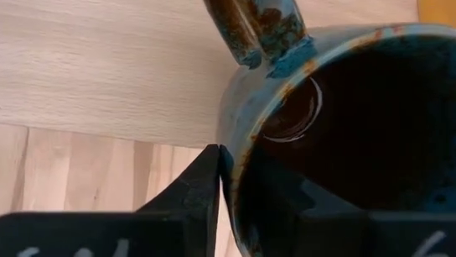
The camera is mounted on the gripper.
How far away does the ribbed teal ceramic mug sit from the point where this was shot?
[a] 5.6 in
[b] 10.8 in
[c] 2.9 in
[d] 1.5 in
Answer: [a] 5.6 in
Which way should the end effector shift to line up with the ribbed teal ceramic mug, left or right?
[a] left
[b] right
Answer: [b] right
